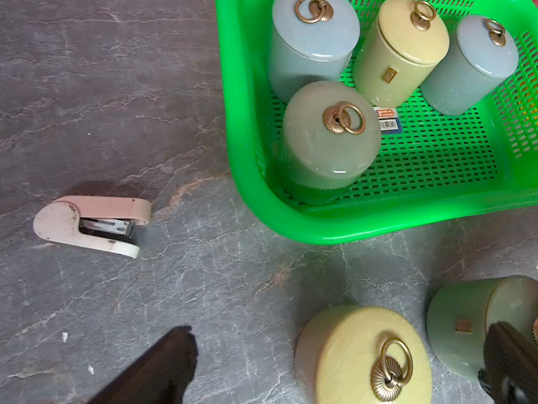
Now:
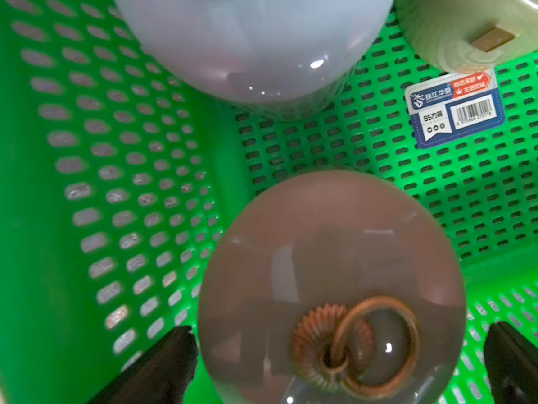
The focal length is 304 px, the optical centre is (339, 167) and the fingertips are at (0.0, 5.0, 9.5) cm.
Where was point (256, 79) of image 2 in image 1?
[314, 52]
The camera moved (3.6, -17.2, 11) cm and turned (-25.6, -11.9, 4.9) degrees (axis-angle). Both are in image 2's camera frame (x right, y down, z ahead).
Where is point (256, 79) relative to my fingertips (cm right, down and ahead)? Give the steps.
Match in image 1: (314, 52)
Lens distortion: small, but non-square pixels can throw off triangulation
Depth: about 8.1 cm
Right of the camera: about -2.2 cm
Down from the camera: about -2.2 cm
Offset = (right, down, depth) - fingertips = (-2.2, -2.2, 8.1) - (0.0, 5.0, 9.5) = (-2.2, -7.2, -1.4) cm
Between the fingers? no
